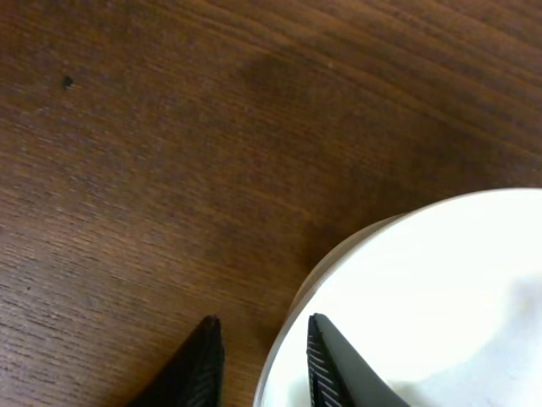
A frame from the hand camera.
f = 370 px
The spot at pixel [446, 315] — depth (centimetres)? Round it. 12 centimetres.
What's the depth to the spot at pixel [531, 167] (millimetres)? 128 millimetres.
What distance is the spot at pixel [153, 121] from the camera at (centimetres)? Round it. 12 centimetres.
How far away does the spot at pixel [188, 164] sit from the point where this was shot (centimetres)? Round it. 12 centimetres.
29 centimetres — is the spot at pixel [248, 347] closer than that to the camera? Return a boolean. True
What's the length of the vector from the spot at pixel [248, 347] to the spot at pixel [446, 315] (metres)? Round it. 0.07 metres.
